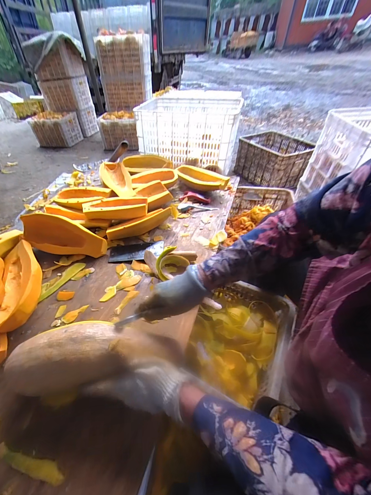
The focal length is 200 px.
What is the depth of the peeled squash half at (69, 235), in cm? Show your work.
Endpoints: (23, 227), (107, 246)
Physical size ≈ 26.7 cm
Size in pixels = √((107 − 23)² + (246 − 227)²) = 86 px
Distance from the camera = focal length × physical size / size in pixels = 200 × 26.7 / 86 = 62.1 cm
